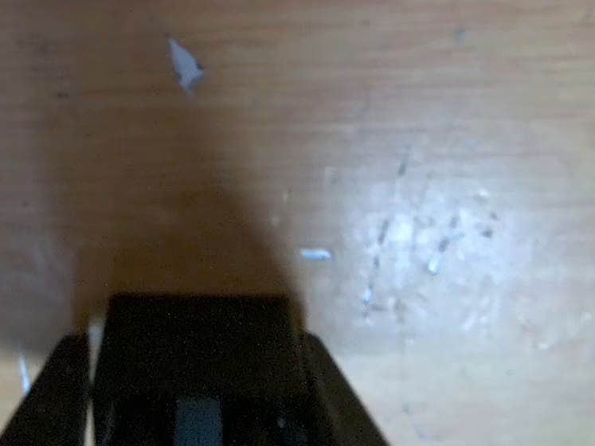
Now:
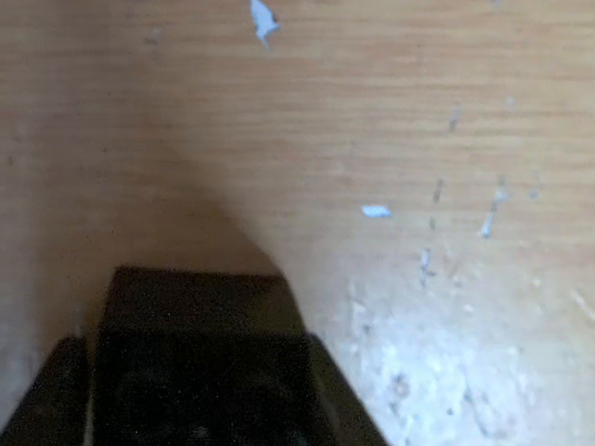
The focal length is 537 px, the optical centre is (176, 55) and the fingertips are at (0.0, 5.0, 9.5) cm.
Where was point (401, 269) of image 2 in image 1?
[340, 304]
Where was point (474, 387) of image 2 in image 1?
[412, 401]
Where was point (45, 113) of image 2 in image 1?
out of view
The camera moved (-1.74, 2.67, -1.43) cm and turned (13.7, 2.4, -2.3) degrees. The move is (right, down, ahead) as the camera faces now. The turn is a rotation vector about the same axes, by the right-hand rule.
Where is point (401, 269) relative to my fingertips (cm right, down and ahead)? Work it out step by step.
Match in image 1: (340, 304)
Lens distortion: small
With the camera's turn undone = (340, 304) rotated by (-13.7, -2.4, 2.3) degrees = (325, 486)
Parallax in y = 486 − 269 = 217 px
Pixels from centre = 486 − 55 = 431 px
Depth = (focal length × move down − pixels from centre × move ahead) ÷ parallax = (537 × 2.67 − 431 × (-1.43)) ÷ 217 = (1433.79 − (-616.33)) ÷ 217 = 2050.12 ÷ 217 = 9.4 cm
Right of the camera ≈ 3.9 cm
Down from the camera ≈ 3.5 cm
Offset = (right, down, depth) − fingertips = (3.9, 3.5, 9.4) − (0.0, 5.0, 9.5) = (3.9, -1.5, -0.1) cm
Between the fingers? maybe
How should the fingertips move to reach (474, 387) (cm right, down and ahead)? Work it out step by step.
Match in image 1: (412, 401)
Lens distortion: small
With the camera's turn undone = (412, 401) rotated by (-13.7, -2.4, 2.3) degrees = (414, 622)
Parallax in y = 622 − 387 = 235 px
Pixels from centre = 622 − 55 = 567 px
Depth = (focal length × move down − pixels from centre × move ahead) ÷ parallax = (537 × 2.67 − 567 × (-1.43)) ÷ 235 = (1433.79 − (-810.81)) ÷ 235 = 2244.6 ÷ 235 = 9.6 cm
Right of the camera ≈ 5.3 cm
Down from the camera ≈ 5.5 cm
Offset = (right, down, depth) − fingertips = (5.3, 5.5, 9.6) − (0.0, 5.0, 9.5) = (5.3, 0.5, 0.1) cm
Between the fingers? no
